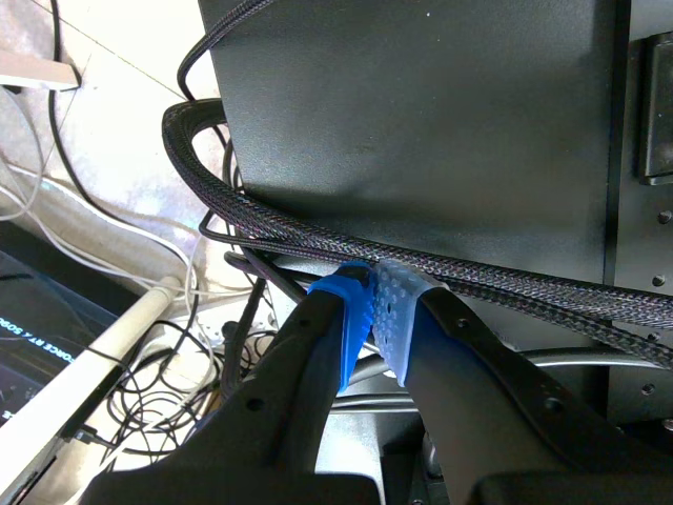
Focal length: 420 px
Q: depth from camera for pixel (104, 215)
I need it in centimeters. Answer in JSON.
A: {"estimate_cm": 98.2}
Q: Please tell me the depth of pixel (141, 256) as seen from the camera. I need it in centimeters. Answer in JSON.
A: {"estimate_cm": 103.7}
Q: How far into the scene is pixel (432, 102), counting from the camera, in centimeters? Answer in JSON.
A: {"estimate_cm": 16.5}
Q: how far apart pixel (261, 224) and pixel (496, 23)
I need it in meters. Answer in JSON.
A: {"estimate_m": 0.117}
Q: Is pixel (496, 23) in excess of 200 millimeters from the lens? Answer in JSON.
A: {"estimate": false}
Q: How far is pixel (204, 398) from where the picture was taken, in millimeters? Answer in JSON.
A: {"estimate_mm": 1186}
